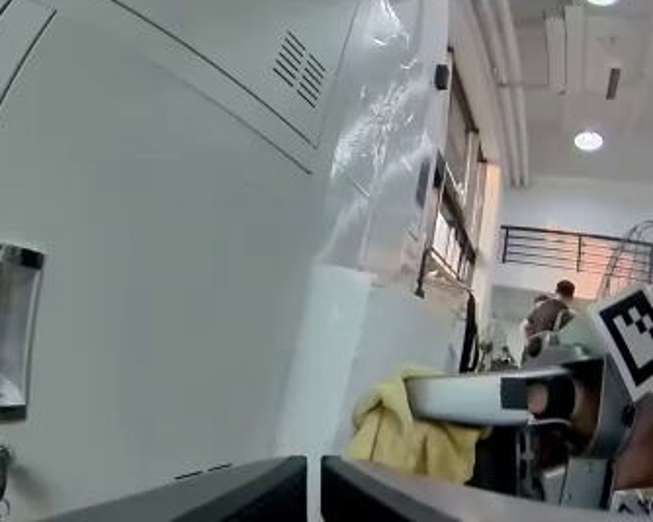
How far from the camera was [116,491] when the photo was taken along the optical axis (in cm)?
15.3

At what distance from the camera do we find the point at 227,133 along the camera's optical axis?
238 mm

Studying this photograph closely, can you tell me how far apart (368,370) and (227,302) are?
7.70 inches

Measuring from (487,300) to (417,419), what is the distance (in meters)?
5.403

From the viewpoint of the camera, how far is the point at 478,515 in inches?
2.07

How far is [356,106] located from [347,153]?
0.331 ft

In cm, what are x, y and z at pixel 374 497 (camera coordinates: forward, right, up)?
(6.5, 1.4, -6.5)

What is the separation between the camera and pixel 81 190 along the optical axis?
5.96 inches

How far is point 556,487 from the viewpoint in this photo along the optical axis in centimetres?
12.1

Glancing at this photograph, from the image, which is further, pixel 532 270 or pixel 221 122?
pixel 532 270

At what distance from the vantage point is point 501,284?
507.4 centimetres

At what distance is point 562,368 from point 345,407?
232 millimetres

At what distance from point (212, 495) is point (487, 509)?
7.5cm

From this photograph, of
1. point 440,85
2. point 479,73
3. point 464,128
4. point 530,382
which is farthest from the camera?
point 464,128

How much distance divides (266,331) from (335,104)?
0.923 feet

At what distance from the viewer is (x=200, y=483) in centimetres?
6.7

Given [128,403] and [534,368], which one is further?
[128,403]

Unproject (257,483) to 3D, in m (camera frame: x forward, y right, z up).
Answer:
(0.070, -0.020, -0.065)

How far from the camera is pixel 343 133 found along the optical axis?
0.496 metres

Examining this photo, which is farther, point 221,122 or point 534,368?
point 221,122

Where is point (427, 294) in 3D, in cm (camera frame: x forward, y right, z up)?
(195.7, 68.8, -21.4)

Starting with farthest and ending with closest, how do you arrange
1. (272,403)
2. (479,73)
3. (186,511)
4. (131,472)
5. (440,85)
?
(479,73) > (440,85) > (272,403) > (131,472) > (186,511)

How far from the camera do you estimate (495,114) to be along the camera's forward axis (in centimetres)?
421.2
